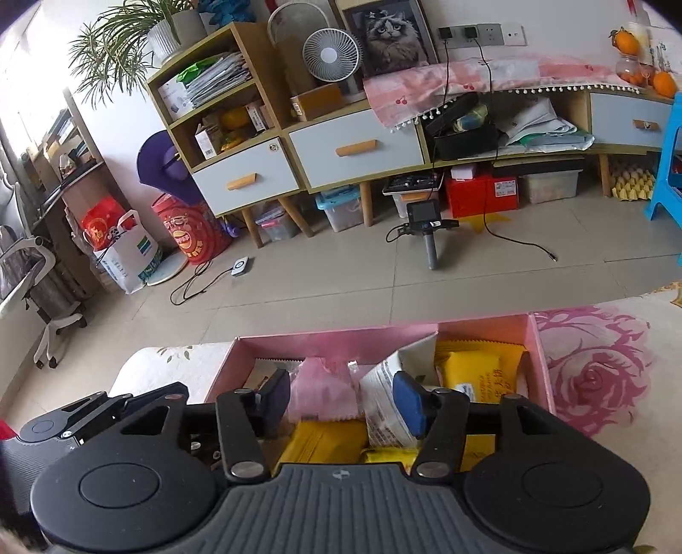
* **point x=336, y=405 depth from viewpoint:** 6.8 in.
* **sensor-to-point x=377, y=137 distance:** 31.6 in.
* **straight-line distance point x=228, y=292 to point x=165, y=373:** 29.5 in.
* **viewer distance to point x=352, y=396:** 6.9 in.
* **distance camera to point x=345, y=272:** 36.4 in.
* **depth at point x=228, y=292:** 42.0 in.
